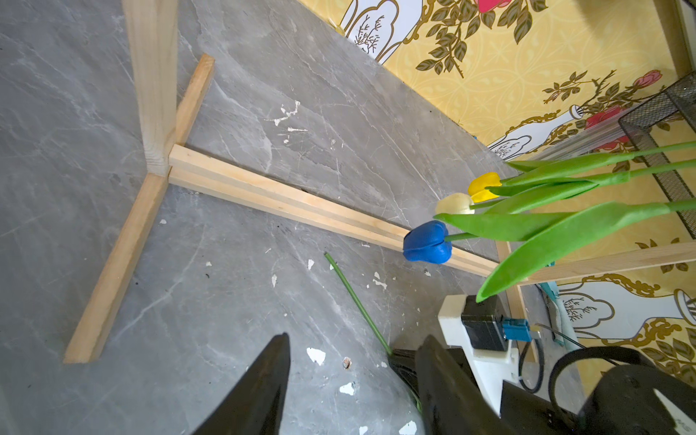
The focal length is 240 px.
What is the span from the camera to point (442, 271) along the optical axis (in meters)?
0.397

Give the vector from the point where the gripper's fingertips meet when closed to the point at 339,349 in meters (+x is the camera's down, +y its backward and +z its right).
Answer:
(0.087, -0.160, -0.011)

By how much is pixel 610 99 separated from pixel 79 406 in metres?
1.021

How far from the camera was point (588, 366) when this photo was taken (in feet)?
1.908

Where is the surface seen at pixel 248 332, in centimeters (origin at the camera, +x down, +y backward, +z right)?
(10.1, -21.4, -9.0)

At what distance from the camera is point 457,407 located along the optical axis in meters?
0.063

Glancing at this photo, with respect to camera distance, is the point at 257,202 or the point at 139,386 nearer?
the point at 139,386

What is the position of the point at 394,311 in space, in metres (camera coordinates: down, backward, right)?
(0.121, -0.313, 0.057)

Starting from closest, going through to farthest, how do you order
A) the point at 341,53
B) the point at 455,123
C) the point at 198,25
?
1. the point at 198,25
2. the point at 341,53
3. the point at 455,123

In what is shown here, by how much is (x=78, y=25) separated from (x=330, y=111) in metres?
0.269

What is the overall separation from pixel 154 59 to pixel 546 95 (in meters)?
0.793

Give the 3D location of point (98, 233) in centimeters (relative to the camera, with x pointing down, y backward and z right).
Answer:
(1.6, -18.1, -18.8)

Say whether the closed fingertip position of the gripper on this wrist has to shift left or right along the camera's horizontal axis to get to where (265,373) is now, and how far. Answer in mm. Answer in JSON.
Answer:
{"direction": "left", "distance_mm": 25}

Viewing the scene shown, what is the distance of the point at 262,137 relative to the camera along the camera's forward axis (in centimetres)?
29.2

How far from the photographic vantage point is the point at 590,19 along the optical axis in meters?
0.471

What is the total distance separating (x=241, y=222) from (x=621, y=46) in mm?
801

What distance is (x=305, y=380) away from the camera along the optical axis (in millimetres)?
226

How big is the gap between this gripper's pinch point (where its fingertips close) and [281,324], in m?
0.159

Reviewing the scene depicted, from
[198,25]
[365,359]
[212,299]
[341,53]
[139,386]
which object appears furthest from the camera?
[341,53]

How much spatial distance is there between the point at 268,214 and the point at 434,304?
0.265m

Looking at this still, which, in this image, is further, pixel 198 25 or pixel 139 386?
pixel 198 25

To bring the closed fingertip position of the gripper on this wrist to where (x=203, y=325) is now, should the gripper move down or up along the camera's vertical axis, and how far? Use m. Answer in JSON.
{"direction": "down", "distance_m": 0.037}

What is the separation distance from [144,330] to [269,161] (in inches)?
7.18

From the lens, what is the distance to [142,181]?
20.8cm

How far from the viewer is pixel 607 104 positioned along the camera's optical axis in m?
0.626

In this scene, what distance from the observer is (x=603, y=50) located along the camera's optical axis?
1.695 ft

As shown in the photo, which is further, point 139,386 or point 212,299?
point 212,299
